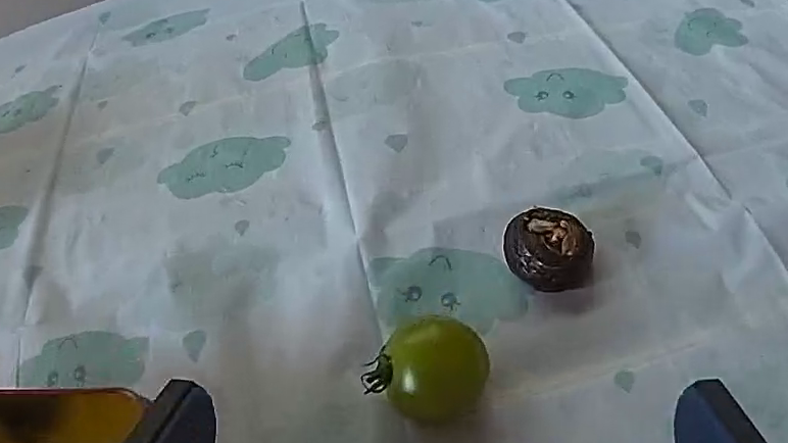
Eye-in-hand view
**Scanning the photo from its right edge to its left, does the centre come before or after the dark wrinkled fruit at x=548, y=247?**
After

**Reading the photo row by row from the top, which of the dark wrinkled fruit at x=548, y=247 or the green tomato at x=436, y=382 would you reach first?**
The dark wrinkled fruit

